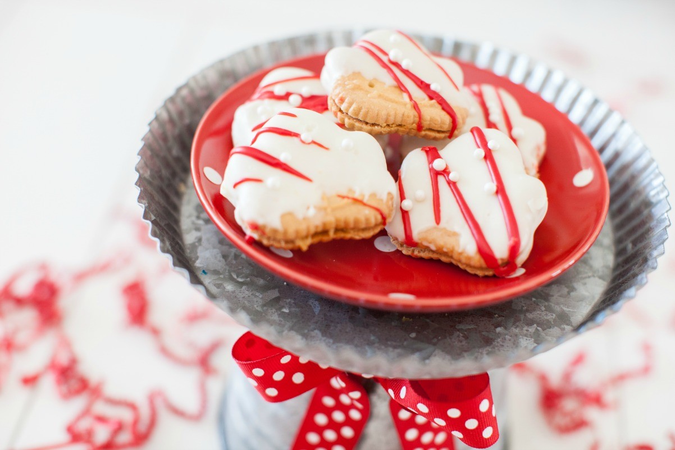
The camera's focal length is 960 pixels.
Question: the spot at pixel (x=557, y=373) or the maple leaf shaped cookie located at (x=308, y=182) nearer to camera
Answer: the maple leaf shaped cookie located at (x=308, y=182)

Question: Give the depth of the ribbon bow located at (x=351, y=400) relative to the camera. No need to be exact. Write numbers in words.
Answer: forty-six centimetres

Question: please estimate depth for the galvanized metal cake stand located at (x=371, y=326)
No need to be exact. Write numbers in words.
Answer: forty-one centimetres

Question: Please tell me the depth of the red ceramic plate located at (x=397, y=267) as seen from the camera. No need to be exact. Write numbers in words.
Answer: forty centimetres

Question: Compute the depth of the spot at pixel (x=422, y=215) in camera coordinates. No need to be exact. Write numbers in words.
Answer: forty centimetres

